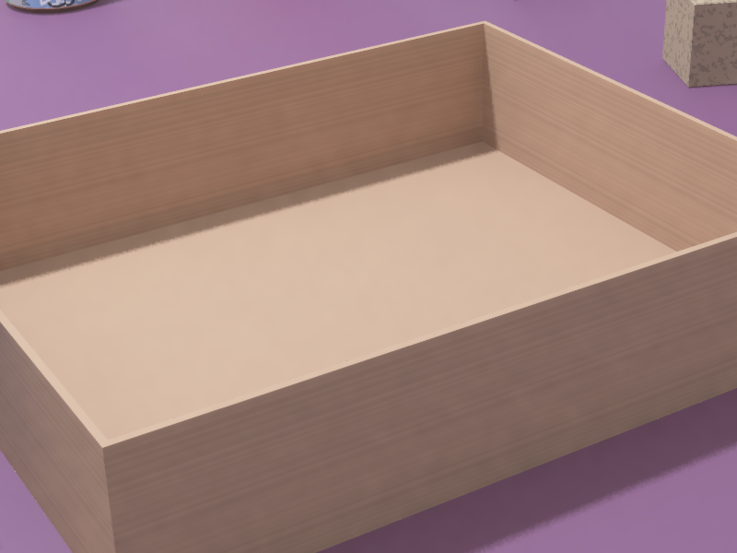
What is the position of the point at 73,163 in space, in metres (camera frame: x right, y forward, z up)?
(-0.126, 0.657, 0.048)

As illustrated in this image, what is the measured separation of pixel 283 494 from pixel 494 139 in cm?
33.0

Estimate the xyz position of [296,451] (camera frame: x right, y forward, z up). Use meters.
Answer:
(-0.022, 0.468, -0.053)

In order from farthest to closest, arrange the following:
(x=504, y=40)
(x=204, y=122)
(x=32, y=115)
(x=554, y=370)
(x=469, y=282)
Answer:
(x=32, y=115)
(x=504, y=40)
(x=204, y=122)
(x=469, y=282)
(x=554, y=370)

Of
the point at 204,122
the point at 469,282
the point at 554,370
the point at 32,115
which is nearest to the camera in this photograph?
the point at 554,370

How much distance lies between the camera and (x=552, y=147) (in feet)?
2.362

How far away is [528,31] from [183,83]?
0.212m

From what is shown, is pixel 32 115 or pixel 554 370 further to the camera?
pixel 32 115

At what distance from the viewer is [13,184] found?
2.120ft

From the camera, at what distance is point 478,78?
75.4 centimetres

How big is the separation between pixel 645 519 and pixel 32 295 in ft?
0.908

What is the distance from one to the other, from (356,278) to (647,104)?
143 millimetres

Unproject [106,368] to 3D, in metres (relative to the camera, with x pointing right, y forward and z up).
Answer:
(-0.100, 0.586, -0.035)

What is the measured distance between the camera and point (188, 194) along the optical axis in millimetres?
693

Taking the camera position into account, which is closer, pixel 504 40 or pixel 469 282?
pixel 469 282

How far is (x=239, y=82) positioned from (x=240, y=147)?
3.1 cm

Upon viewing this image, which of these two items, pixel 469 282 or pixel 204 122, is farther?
pixel 204 122

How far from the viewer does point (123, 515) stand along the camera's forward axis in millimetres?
443

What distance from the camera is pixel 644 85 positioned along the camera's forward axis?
0.842m

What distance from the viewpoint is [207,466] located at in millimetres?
452

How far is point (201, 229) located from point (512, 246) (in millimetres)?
139

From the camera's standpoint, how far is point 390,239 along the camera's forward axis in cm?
67.7

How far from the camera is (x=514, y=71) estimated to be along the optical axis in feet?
2.396
